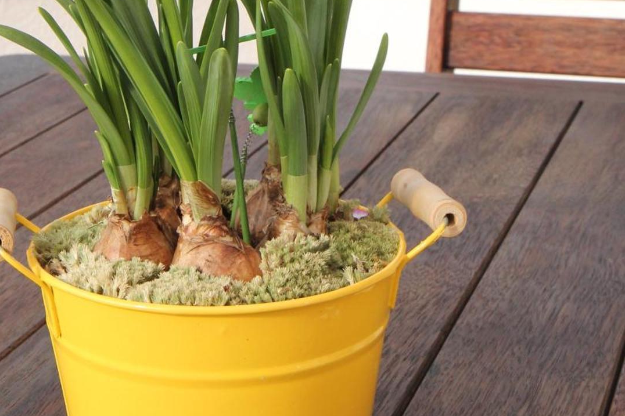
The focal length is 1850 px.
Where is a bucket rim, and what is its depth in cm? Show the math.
Pixel: (214, 310)
Endpoints: (43, 285), (395, 271)
Size in pixels = √((395 - 43)² + (285 - 271)²) = 352 px
True size ≈ 16.6 cm
Distance from the camera = focal length · true size / size in pixels = 1850 · 16.6 / 352 = 87.2 cm
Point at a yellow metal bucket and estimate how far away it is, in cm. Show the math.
Pixel: (221, 391)
Endpoints: (68, 405), (374, 380)
Size in pixels = √((374 - 68)² + (405 - 380)²) = 307 px
True size ≈ 14.9 cm
Distance from the camera = focal length · true size / size in pixels = 1850 · 14.9 / 307 = 89.8 cm
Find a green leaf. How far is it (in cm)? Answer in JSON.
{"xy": [141, 81], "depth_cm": 89.6}
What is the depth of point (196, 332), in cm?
87.0
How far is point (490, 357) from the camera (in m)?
1.081
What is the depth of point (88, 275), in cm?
90.2
